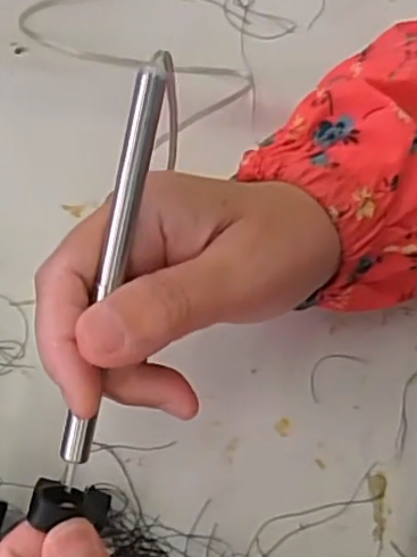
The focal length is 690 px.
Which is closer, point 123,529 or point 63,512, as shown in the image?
point 63,512

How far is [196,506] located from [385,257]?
131 mm

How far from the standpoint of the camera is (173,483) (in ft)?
0.986

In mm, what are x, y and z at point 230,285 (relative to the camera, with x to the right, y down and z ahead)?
(6, 3, 217)

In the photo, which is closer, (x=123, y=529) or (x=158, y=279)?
(x=158, y=279)

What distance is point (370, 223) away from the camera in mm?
270

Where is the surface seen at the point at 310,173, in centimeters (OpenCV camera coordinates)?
(3.7, -3.9, 26.9)

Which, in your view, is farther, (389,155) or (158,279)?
(389,155)

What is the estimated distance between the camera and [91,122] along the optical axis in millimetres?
374

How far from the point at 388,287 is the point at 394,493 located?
0.089m

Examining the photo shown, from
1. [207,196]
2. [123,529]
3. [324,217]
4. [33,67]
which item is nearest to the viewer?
[207,196]

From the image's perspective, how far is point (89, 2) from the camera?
15.88 inches

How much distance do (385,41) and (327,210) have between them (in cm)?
10.4

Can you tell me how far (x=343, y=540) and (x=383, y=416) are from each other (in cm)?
5.8

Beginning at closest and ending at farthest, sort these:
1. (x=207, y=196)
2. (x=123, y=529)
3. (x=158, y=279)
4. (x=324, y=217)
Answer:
(x=158, y=279), (x=207, y=196), (x=324, y=217), (x=123, y=529)

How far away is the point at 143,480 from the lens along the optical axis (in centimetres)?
30.0

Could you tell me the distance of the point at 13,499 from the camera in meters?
0.286

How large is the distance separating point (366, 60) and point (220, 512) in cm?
20.7

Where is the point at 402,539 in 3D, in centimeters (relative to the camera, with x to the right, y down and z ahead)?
(8.1, 11.0, 29.8)

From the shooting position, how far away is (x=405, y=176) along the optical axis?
10.67 inches

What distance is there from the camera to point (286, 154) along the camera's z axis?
0.277 metres

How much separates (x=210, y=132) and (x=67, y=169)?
0.077 m

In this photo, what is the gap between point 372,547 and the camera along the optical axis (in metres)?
0.296
